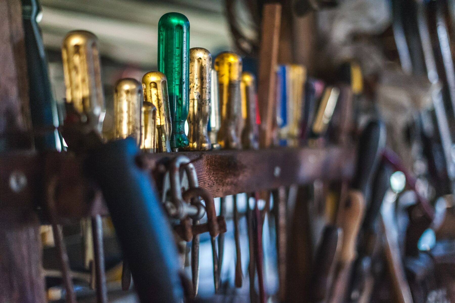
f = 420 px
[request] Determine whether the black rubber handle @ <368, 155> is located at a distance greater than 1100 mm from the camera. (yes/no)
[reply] no
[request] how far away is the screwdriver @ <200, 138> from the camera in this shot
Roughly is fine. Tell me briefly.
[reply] The screwdriver @ <200, 138> has a depth from the camera of 338 mm.
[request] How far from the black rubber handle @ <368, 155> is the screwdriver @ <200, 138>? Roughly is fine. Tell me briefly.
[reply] Measured point to point, the screwdriver @ <200, 138> and the black rubber handle @ <368, 155> are 296 mm apart.
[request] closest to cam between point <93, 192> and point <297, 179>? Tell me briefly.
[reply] Comparing point <93, 192> with point <297, 179>, the nearer to the camera is point <93, 192>.
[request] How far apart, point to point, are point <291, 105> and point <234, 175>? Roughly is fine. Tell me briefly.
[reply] The Euclidean distance from point <291, 105> to point <234, 175> measures 152 mm.
